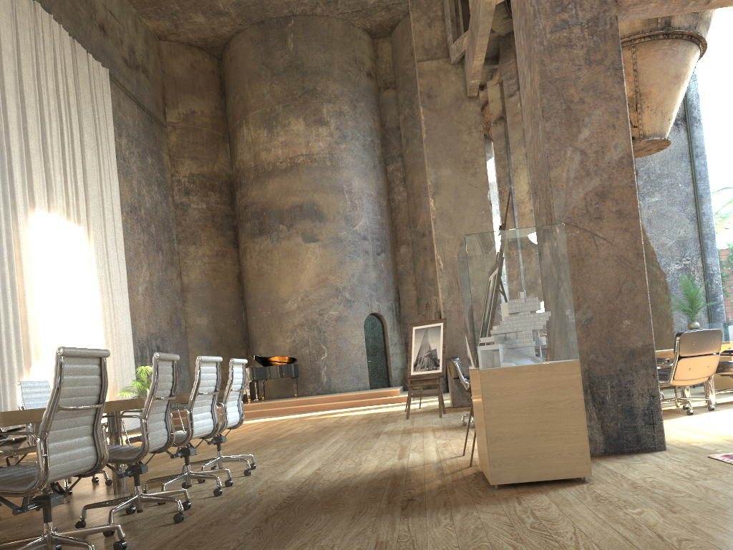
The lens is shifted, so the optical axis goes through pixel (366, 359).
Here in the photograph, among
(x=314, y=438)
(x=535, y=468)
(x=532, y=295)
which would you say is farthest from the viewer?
(x=532, y=295)

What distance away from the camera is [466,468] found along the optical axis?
4.68 m

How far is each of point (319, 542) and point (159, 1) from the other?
1873cm

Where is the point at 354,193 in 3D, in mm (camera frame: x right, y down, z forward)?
(-354, -4979, 18834)

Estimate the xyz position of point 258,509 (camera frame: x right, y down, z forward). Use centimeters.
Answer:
(-67, 93, 390)

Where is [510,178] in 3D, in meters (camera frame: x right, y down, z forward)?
(2.87, -3.60, 12.50)

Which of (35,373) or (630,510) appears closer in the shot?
(630,510)

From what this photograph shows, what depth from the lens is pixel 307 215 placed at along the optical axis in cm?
1844

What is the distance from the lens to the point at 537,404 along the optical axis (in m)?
3.74

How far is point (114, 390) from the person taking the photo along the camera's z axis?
45.2 feet

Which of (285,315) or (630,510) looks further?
(285,315)

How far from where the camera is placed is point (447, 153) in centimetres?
1167

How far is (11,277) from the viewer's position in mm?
10649

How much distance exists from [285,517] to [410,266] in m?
17.1

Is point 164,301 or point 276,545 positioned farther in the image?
point 164,301

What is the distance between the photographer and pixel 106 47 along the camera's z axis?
15.5m

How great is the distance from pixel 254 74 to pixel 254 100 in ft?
2.57

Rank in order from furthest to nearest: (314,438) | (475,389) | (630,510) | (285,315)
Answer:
(285,315)
(314,438)
(475,389)
(630,510)

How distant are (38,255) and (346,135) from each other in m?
10.3

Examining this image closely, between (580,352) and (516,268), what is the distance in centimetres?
5359

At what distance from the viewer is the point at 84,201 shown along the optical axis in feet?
44.0

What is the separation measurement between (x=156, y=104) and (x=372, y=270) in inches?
313

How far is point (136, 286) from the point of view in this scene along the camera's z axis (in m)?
15.8
